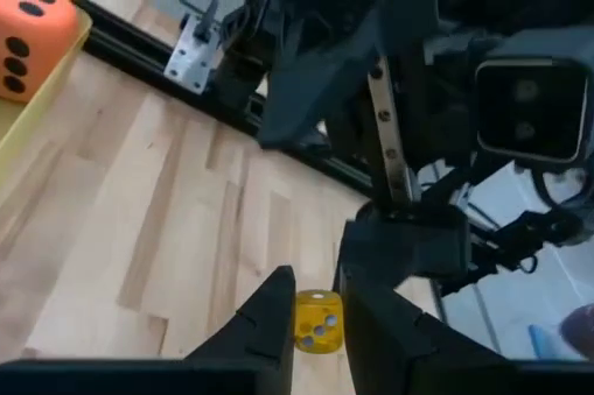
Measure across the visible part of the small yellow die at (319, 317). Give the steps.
True size ≈ 1.7 cm
Endpoints: (319, 290), (319, 353)
Apparent size = 353 - 290 = 63 px
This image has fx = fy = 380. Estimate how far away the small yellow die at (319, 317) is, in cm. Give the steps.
Distance = focal length · true size / apparent size = 380 · 1.7 / 63 = 10.3 cm
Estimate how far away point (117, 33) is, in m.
0.455
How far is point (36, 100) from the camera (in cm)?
28.0
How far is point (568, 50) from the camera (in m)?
0.143
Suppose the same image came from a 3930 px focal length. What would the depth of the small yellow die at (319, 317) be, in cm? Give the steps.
Distance = focal length · true size / apparent size = 3930 · 1.7 / 63 = 106.0 cm
